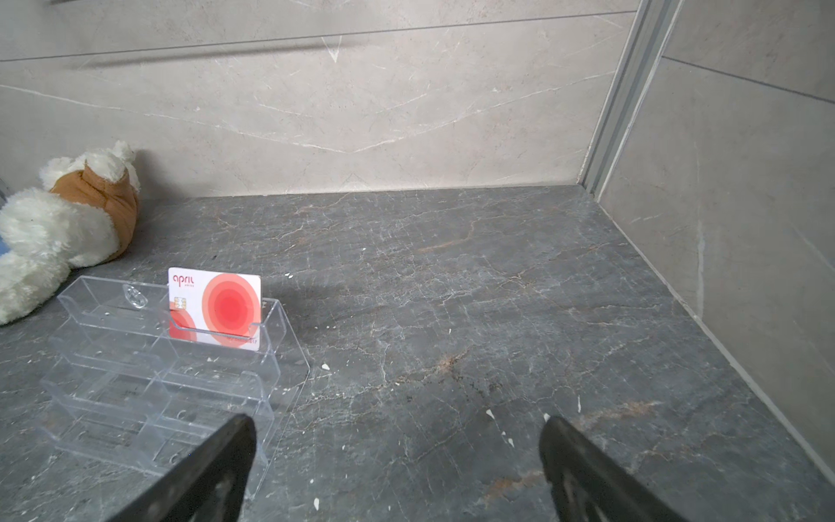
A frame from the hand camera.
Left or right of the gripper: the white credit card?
left
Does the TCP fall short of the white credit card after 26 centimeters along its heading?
No
